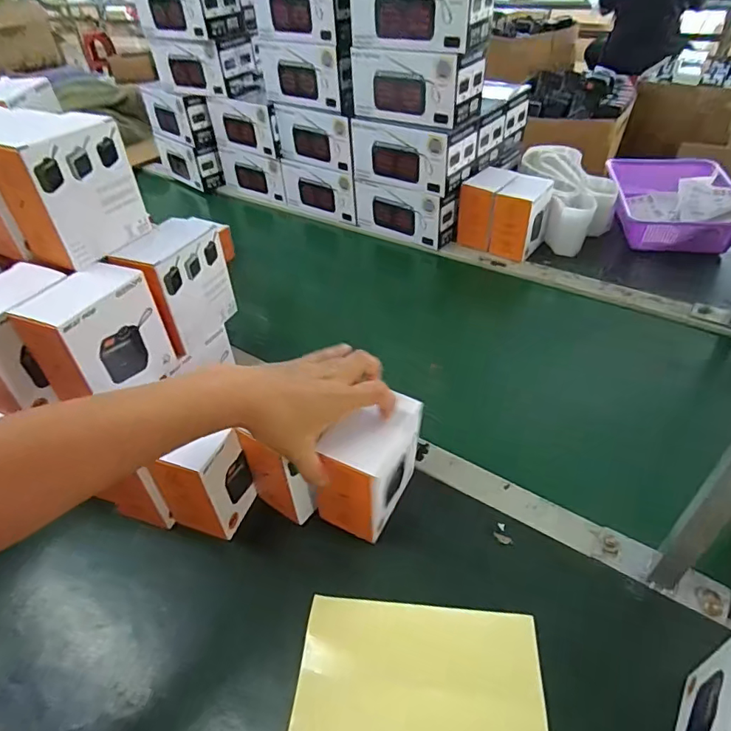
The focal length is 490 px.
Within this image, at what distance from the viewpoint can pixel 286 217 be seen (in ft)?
3.54

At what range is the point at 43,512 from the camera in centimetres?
30.2

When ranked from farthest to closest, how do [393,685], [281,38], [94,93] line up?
[94,93], [281,38], [393,685]

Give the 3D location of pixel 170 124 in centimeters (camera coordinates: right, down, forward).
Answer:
(-43.3, -53.5, 109.2)

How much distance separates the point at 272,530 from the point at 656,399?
667mm

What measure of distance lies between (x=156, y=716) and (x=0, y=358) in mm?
317

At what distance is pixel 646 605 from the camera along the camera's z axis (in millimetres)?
411

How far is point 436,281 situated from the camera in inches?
36.54

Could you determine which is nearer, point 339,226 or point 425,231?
point 425,231

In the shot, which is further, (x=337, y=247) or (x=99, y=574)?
(x=337, y=247)

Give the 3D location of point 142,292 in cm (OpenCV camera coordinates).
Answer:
(-21.0, -6.9, 46.5)

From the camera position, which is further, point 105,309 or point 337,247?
point 337,247

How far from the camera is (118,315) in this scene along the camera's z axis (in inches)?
17.55

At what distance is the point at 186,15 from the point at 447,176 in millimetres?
577

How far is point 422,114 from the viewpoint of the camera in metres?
0.78

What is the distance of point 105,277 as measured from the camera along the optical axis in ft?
1.53

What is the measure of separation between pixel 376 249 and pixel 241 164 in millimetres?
364

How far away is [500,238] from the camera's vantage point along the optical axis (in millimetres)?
837

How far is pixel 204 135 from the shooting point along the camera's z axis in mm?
1056

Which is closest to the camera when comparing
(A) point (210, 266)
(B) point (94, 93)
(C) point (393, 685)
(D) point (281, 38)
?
(C) point (393, 685)

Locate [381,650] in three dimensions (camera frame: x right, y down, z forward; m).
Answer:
(0.013, 0.234, 0.405)

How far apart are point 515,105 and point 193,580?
0.90 meters

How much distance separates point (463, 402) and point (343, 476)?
0.61 metres
